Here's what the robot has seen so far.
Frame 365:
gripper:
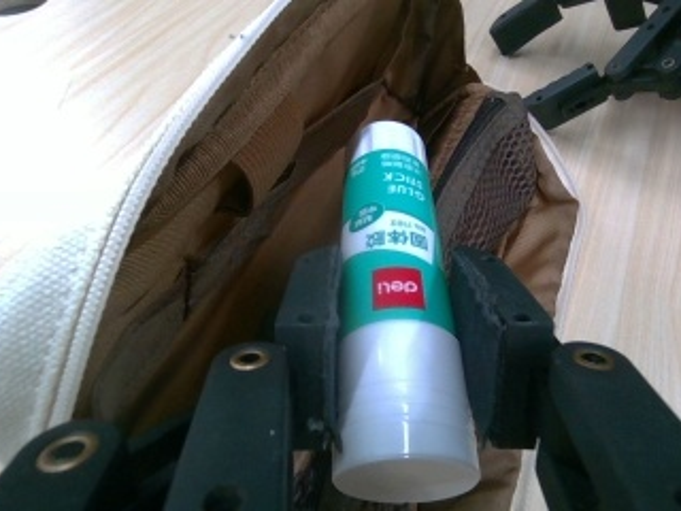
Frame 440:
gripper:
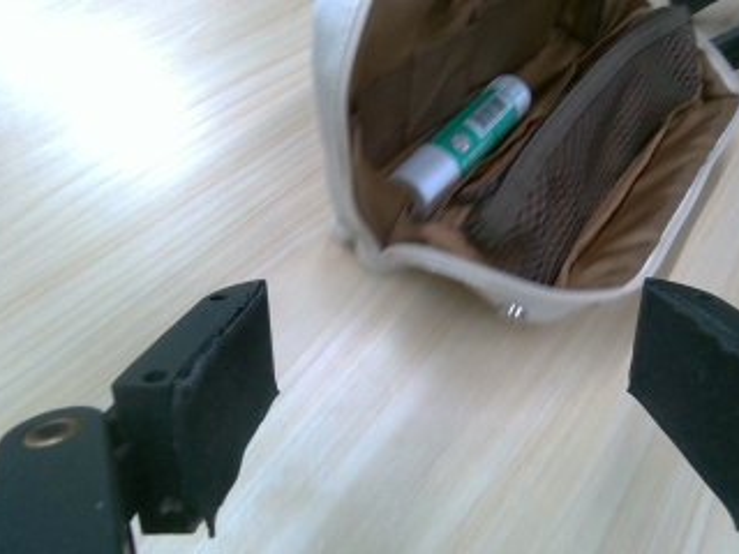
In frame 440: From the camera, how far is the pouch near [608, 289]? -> approx. 19.1cm
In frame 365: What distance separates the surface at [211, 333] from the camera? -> approx. 16.4cm
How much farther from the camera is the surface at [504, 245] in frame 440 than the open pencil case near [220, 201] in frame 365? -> 8.2cm
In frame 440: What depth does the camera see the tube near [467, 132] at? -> approx. 23.3cm
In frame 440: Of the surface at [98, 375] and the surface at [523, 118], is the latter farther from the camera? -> yep
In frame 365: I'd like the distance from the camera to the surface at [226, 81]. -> approx. 8.9cm
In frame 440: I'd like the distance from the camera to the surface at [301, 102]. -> approx. 27.6cm
